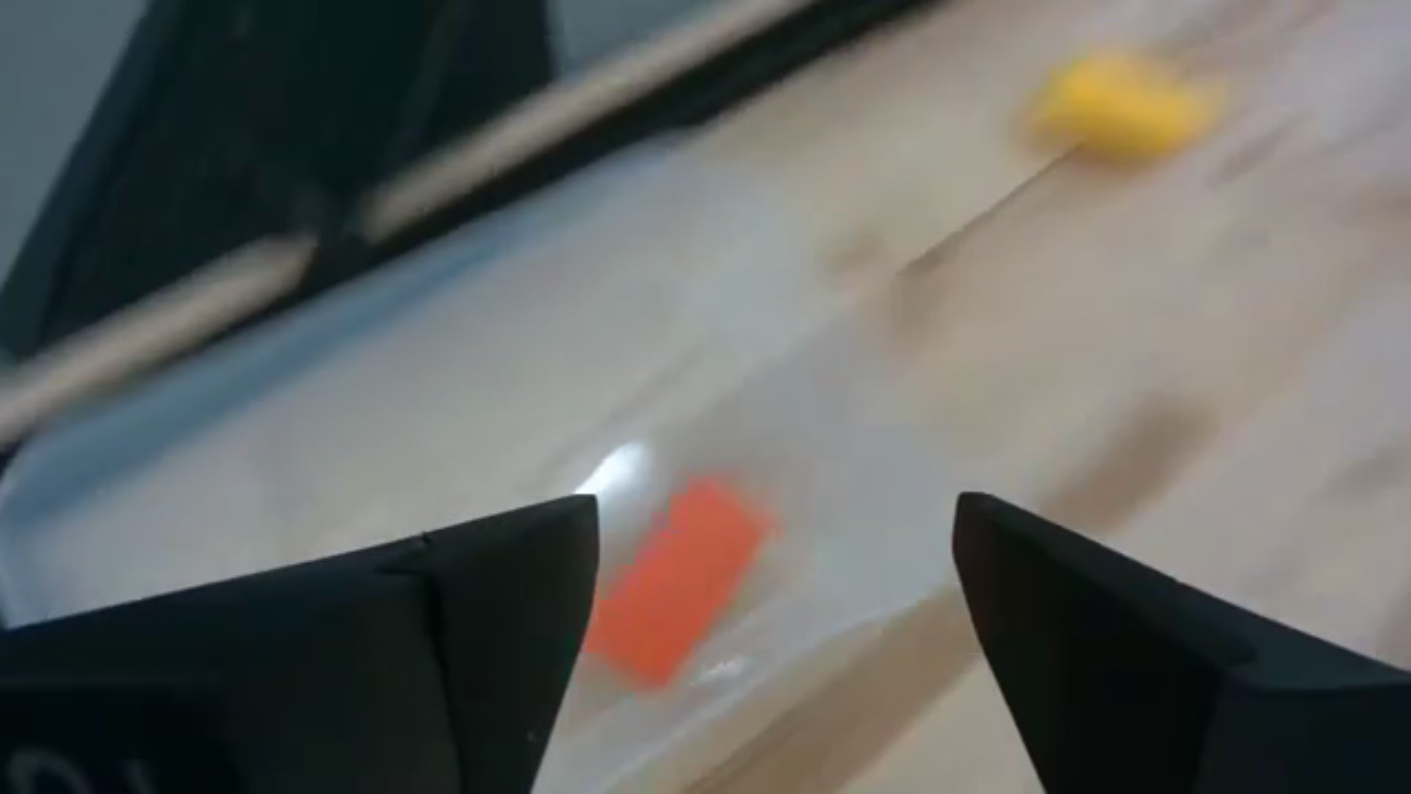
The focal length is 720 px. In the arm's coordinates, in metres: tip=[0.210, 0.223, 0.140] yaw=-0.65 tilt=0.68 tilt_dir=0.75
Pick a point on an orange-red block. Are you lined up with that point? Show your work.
Orange-red block: pixel (682, 578)
Where the gripper would land if lowered straight down: (694, 586)
Offset right in the image ≈ -0.004 m
Offset up in the image ≈ 0.002 m
Image right, in the arm's axes = (cos(yaw), sin(yaw)) = (cos(-0.65), sin(-0.65)) = (0.796, -0.605)
Image up, in the arm's axes = (-sin(yaw), cos(yaw)) = (0.605, 0.796)
Move = offset right × image right + offset up × image up = -0.004 × (0.796, -0.605) + 0.002 × (0.605, 0.796) = (-0.002, 0.004) m
Goal = tip + move = (0.210, 0.223) + (-0.002, 0.004) = (0.208, 0.227) m
Length of the move = √((-0.002)² + 0.004²) = 0.004 m
Lined up (within 0.02 m)? 0.004 < 0.02, so yes
